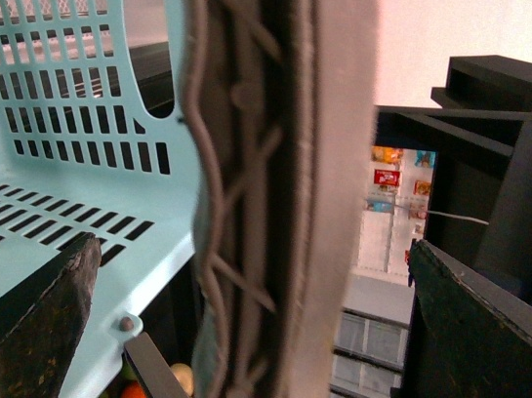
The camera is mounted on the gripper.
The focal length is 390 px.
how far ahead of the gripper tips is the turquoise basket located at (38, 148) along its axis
217 mm ahead.
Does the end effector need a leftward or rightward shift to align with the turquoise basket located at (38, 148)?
Confirmed: left.
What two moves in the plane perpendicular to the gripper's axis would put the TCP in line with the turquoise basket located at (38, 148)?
Move 162 mm left and 81 mm down.
